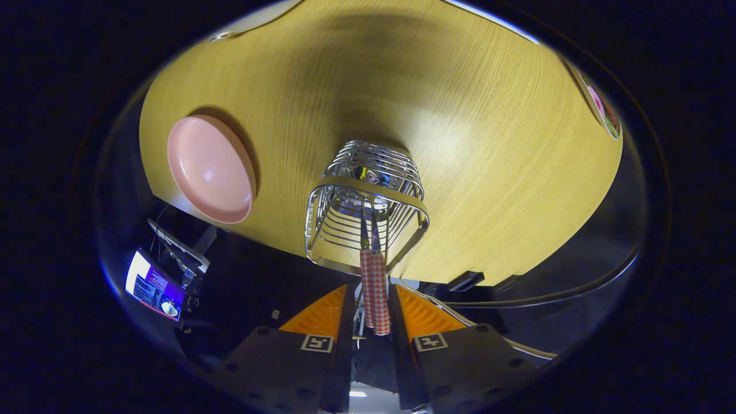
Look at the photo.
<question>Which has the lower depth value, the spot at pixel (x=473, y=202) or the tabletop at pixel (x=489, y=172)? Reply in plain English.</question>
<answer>The tabletop at pixel (x=489, y=172) is the nearer one.</answer>
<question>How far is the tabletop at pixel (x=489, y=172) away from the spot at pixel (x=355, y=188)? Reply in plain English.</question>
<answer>Looks like 16.1 centimeters.</answer>
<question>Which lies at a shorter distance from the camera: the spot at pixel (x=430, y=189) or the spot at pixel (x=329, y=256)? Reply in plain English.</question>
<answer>Closer: the spot at pixel (x=430, y=189)</answer>
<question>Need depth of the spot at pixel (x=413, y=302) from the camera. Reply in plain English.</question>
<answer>The spot at pixel (x=413, y=302) sits about 10.4 centimeters away.</answer>
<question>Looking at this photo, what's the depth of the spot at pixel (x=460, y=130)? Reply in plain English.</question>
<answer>14.8 centimeters or so.</answer>
